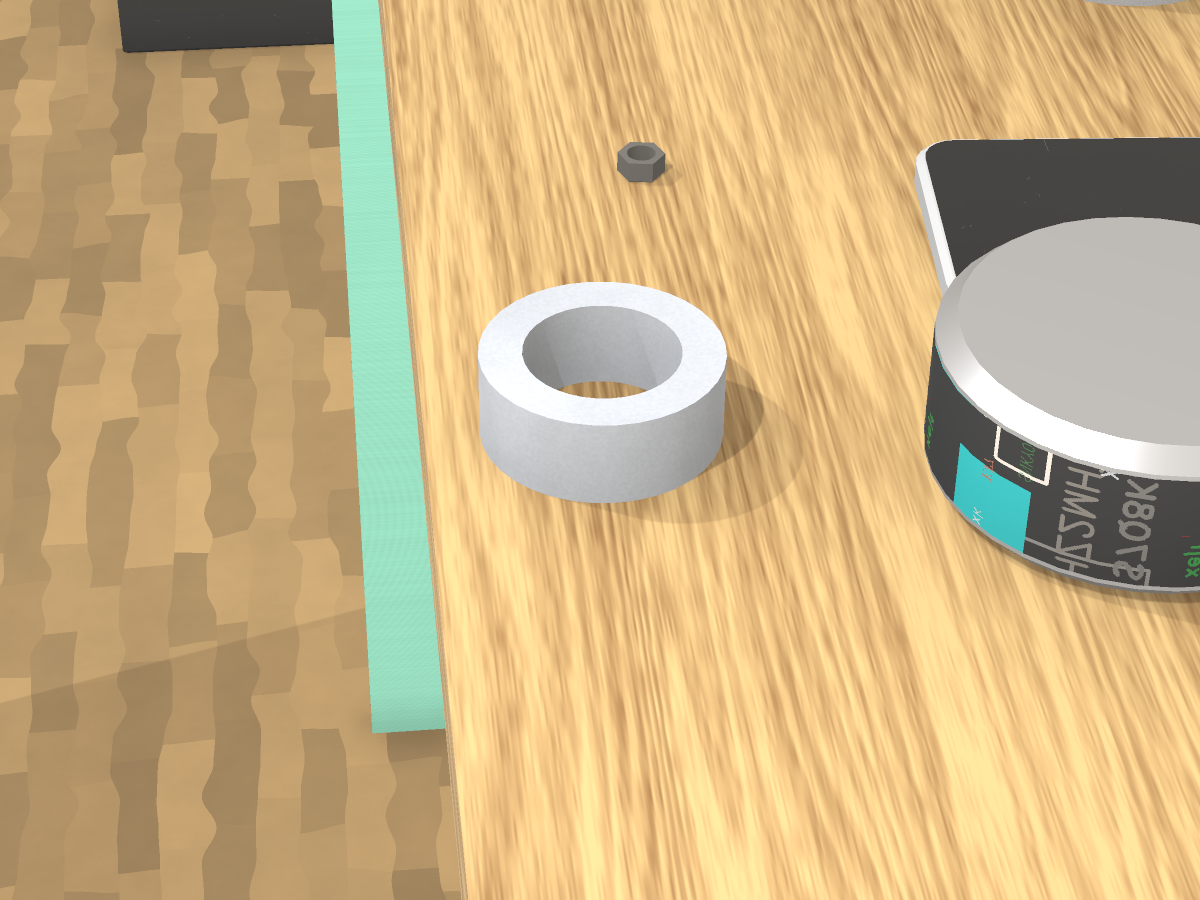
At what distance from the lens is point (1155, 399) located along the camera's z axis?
0.501 metres

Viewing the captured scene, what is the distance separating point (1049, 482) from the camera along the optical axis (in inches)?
19.67

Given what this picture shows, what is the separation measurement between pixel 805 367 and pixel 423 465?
83 mm

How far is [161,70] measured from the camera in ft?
8.375

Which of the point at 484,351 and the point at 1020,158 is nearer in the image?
the point at 484,351

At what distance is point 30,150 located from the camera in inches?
95.88

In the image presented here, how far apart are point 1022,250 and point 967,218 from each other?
0.060 m

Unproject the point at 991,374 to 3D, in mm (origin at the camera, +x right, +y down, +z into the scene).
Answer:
(73, -14, 507)

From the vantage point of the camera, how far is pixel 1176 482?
19.29 inches

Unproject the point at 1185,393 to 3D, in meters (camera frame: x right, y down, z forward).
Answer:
(0.109, -0.010, 0.503)

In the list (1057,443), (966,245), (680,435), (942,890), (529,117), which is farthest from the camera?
(529,117)

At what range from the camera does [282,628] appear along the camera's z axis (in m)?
1.922

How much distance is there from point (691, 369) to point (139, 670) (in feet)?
4.601

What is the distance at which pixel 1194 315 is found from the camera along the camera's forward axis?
1.716 feet

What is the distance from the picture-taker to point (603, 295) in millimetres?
555

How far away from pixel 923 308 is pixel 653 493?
0.089 meters

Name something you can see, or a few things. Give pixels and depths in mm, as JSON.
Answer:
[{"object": "nut", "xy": [641, 161], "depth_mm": 623}]

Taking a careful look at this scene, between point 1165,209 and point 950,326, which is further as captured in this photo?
point 1165,209
